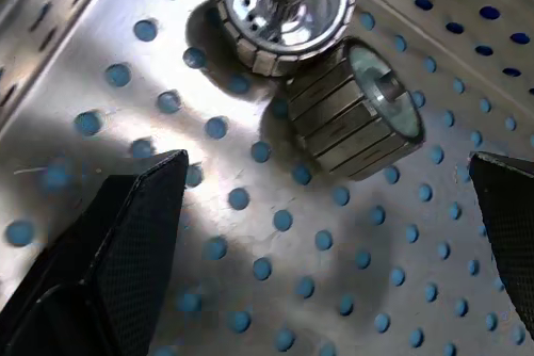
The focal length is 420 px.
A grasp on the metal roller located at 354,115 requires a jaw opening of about 31 mm.
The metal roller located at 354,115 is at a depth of 107 mm.
